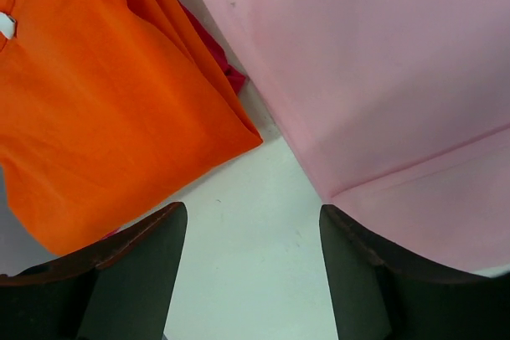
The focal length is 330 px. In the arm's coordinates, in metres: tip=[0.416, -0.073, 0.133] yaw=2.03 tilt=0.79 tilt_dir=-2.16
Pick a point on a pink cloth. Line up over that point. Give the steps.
Pink cloth: pixel (394, 74)
Going straight down, the gripper lands at: (325, 165)
Gap right in the picture ≈ 0.044 m
Gap up in the picture ≈ 0.065 m
Picture right, in the arm's axes = (cos(yaw), sin(yaw)) = (cos(2.03), sin(2.03)) = (-0.443, 0.896)
Picture up, in the arm's axes = (-sin(yaw), cos(yaw)) = (-0.896, -0.443)
Move = gap right * picture right + gap up * picture up = 0.044 * (-0.443, 0.896) + 0.065 * (-0.896, -0.443) = (-0.078, 0.011) m
Goal = tip + move = (0.416, -0.073) + (-0.078, 0.011) = (0.338, -0.062) m
Distance to move = sqrt((-0.078)^2 + 0.011^2) = 0.079 m
Lined up before moving (within 0.02 m)? 0.079 >= 0.02, so no
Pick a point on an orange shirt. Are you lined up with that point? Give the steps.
Orange shirt: pixel (120, 107)
Going straight down, the gripper lands at: (325, 165)
Gap right in the picture ≈ -0.129 m
Gap up in the picture ≈ 0.042 m
Picture right, in the arm's axes = (cos(yaw), sin(yaw)) = (cos(2.03), sin(2.03)) = (-0.443, 0.896)
Picture up, in the arm's axes = (-sin(yaw), cos(yaw)) = (-0.896, -0.443)
Move = gap right * picture right + gap up * picture up = -0.129 * (-0.443, 0.896) + 0.042 * (-0.896, -0.443) = (0.020, -0.134) m
Goal = tip + move = (0.416, -0.073) + (0.020, -0.134) = (0.436, -0.207) m
Distance to move = sqrt(0.020^2 + (-0.134)^2) = 0.135 m
Lined up (within 0.02 m)? 0.135 >= 0.02, so no
